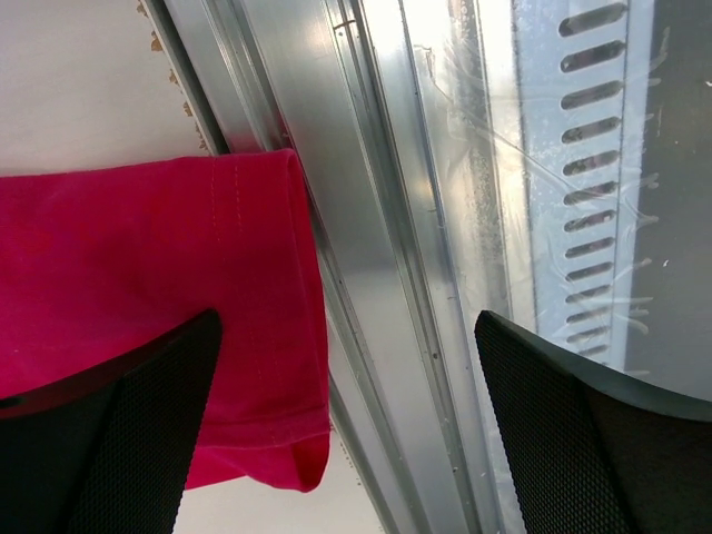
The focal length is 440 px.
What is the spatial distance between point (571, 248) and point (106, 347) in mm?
167

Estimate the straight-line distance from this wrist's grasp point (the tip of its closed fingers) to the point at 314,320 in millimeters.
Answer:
11

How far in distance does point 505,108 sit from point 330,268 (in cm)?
7.8

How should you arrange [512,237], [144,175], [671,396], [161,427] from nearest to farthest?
[671,396] → [161,427] → [144,175] → [512,237]

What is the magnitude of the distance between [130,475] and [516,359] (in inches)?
3.75

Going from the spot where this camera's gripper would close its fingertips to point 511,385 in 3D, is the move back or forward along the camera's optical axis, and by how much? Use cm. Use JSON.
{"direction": "back", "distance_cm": 2.9}

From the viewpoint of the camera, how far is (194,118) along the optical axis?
5.04 inches

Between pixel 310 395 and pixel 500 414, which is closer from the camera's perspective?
pixel 500 414

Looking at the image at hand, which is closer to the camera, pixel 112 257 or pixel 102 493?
pixel 102 493

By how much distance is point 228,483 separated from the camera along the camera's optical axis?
0.730 ft

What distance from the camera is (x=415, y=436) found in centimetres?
21.4

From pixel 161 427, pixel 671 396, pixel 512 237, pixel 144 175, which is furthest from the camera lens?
pixel 512 237

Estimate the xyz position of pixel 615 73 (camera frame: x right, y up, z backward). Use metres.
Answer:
(0.077, 0.058, -0.129)

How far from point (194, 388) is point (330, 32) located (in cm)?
10.6

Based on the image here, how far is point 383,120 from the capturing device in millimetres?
133

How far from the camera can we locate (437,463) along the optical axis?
22.7cm

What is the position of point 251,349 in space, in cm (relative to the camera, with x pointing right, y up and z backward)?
(-3.6, -2.7, -14.9)

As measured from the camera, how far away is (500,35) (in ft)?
0.397

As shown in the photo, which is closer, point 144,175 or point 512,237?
point 144,175

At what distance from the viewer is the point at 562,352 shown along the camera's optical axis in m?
0.106

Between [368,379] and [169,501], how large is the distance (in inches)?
3.84

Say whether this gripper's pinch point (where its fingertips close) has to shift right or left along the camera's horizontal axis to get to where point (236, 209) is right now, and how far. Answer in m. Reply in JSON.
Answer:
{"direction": "left", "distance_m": 0.031}

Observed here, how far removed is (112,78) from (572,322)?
183 millimetres

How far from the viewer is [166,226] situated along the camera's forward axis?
0.126 m

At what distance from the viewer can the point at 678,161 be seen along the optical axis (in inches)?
5.70

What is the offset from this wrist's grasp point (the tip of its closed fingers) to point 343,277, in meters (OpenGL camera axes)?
(-0.002, 0.015, -0.012)

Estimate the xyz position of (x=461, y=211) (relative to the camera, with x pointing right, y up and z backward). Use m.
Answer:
(0.035, 0.020, -0.149)
